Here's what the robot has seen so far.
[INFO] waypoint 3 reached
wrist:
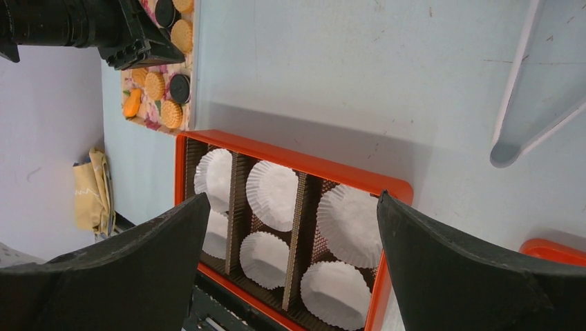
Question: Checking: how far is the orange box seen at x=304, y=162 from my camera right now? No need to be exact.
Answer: 0.33 m

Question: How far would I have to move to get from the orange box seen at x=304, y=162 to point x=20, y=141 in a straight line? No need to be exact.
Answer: 0.65 m

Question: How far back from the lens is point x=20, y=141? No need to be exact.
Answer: 0.61 m

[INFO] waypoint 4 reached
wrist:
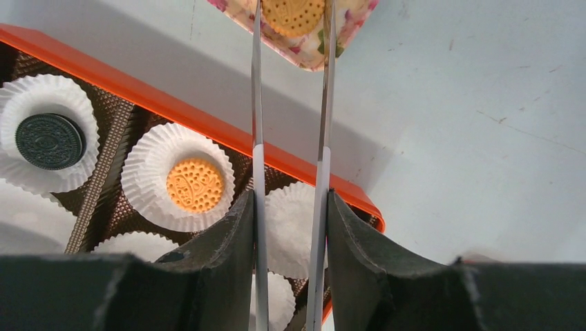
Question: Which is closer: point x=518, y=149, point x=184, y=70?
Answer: point x=184, y=70

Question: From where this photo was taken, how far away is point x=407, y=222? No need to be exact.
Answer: 0.30 m

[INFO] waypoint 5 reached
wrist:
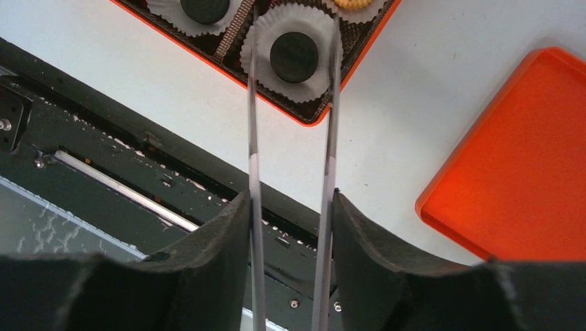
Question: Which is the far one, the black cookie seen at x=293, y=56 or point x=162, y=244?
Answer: point x=162, y=244

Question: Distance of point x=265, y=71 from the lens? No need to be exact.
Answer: 0.29 m

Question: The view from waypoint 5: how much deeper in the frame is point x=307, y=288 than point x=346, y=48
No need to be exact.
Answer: 0.08 m

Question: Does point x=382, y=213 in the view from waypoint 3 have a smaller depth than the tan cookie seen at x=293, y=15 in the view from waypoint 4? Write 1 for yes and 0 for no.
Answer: 1

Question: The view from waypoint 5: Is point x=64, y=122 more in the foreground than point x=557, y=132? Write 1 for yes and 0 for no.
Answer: 0

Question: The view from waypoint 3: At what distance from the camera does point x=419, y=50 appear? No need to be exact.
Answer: 0.28 m

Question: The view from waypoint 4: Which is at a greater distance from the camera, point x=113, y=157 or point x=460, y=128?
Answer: point x=460, y=128

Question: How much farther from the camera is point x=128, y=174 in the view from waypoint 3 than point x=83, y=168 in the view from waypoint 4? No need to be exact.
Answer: 0.39 m

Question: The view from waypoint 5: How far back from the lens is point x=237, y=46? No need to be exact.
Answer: 0.28 m

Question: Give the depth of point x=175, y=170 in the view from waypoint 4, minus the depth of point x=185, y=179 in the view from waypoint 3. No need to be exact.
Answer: -0.20 m

